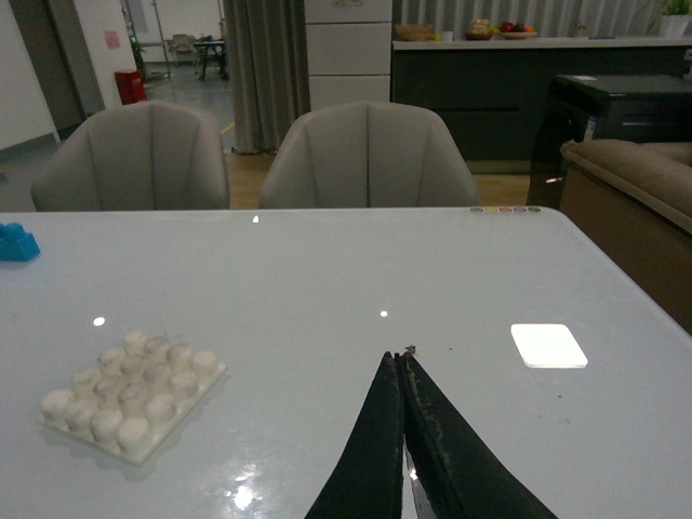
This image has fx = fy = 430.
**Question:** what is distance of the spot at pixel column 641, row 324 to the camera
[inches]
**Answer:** Depth: 21.3 in.

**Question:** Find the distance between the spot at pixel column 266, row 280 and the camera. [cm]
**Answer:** Somewhere near 64.4 cm.

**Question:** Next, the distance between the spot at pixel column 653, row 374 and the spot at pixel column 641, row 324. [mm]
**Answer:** Estimated: 97 mm.

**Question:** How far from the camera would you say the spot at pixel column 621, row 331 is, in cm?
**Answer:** Its depth is about 53.1 cm.

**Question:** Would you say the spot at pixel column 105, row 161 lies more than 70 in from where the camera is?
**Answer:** no

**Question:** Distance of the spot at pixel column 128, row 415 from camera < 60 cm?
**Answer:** yes

